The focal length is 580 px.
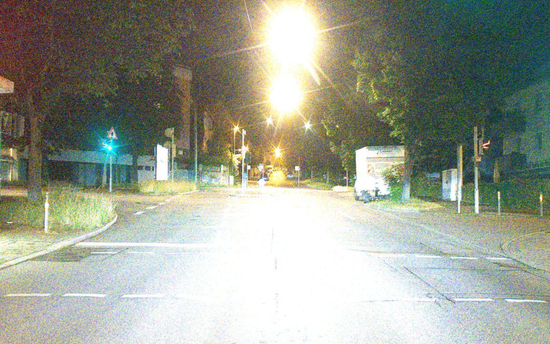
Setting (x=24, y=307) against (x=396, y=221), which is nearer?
(x=24, y=307)

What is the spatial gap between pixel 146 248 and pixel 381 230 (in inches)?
293

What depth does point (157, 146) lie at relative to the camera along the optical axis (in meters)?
54.6

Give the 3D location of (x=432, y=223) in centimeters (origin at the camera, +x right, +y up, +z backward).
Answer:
(516, -161, -1897)

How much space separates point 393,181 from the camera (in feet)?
95.8

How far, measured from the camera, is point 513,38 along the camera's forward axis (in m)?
26.2

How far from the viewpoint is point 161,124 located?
49165 millimetres

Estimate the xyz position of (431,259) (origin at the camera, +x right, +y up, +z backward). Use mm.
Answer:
(2939, -1563, -10873)

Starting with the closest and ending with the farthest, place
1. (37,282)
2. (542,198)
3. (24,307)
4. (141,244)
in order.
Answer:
(24,307) < (37,282) < (141,244) < (542,198)

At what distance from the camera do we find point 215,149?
7603cm

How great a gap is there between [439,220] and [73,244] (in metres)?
12.7

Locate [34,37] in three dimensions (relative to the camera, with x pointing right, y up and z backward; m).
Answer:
(-6.65, 3.54, -16.29)

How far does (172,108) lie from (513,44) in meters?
31.3

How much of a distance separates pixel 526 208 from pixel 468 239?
13.0 m

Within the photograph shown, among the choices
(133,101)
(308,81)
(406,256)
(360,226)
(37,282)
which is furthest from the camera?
(133,101)

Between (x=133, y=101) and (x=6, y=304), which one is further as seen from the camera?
(x=133, y=101)

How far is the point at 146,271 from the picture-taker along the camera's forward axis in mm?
9488

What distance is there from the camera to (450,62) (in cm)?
3020

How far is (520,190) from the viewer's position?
89.0 feet

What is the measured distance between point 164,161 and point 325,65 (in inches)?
830

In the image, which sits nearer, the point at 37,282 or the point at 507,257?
the point at 37,282

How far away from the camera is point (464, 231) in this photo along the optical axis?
1618 cm

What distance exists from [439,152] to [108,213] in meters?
41.9
